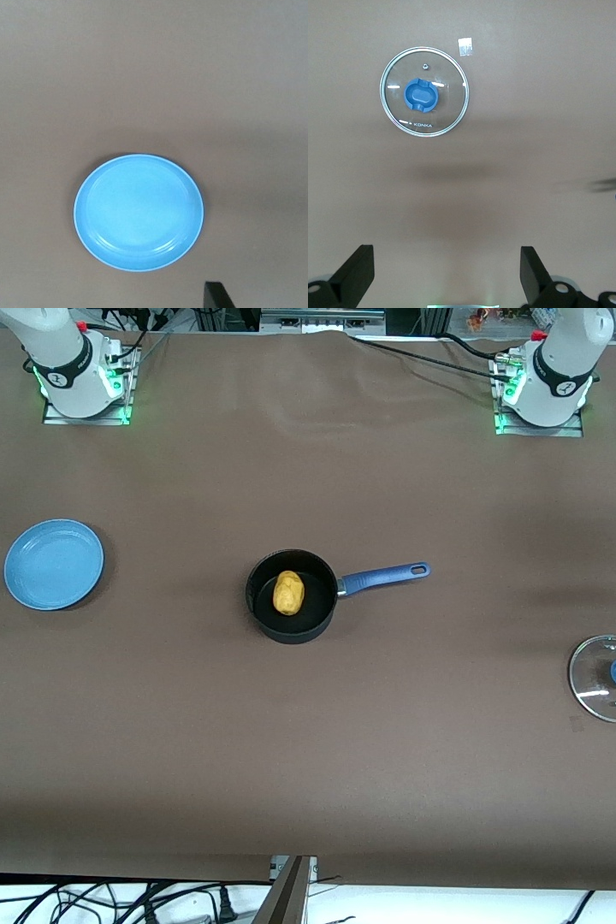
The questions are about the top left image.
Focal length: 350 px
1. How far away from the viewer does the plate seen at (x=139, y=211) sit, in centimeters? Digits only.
55.0
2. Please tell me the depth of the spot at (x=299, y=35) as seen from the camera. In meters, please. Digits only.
0.498
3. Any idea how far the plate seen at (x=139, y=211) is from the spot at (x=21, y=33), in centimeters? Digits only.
31.2
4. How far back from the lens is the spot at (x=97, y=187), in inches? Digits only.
20.9
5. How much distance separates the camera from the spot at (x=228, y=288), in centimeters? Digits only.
61.2
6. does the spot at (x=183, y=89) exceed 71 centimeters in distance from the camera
No
